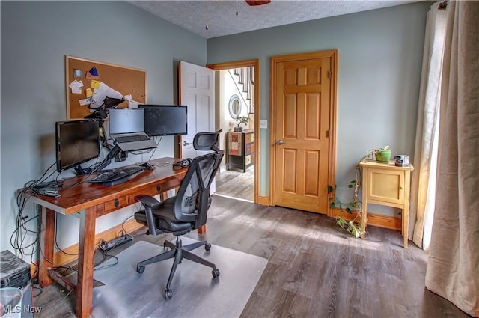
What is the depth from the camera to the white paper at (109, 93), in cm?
263.5
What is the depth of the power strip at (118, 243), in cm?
270.7
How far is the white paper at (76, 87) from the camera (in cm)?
241.4
